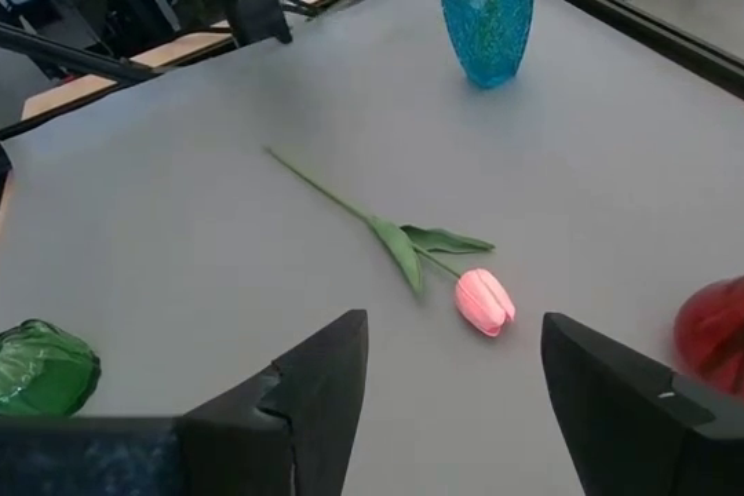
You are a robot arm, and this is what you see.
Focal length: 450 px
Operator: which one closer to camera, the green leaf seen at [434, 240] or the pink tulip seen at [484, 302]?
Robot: The pink tulip.
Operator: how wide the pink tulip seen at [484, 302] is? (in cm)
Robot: About 4.4 cm.
